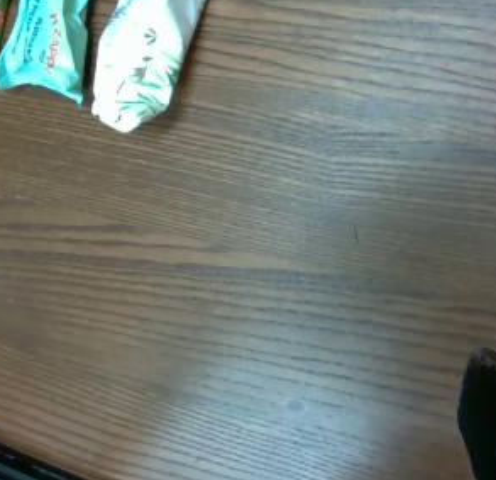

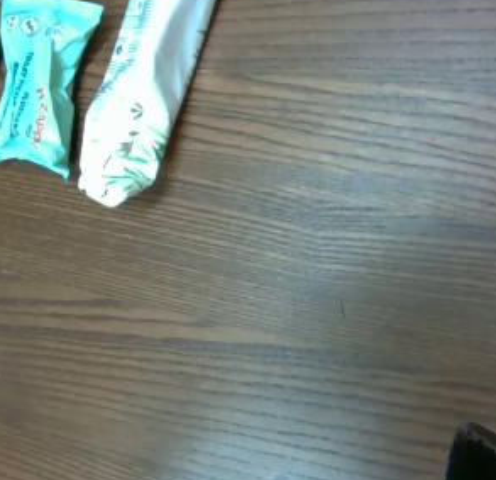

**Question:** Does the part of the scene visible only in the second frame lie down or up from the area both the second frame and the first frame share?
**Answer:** up

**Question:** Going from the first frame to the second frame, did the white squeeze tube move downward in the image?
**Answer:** yes

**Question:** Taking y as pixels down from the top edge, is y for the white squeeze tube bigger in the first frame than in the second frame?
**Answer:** no

